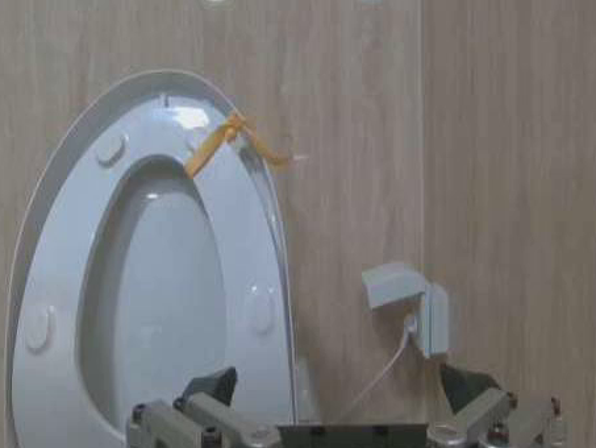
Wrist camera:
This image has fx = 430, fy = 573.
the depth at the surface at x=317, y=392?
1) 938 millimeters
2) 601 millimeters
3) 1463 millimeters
1
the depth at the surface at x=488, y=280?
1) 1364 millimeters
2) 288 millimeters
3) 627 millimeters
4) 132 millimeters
3
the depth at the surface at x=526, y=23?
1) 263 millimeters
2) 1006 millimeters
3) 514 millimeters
3
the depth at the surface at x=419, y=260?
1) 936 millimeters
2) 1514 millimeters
1
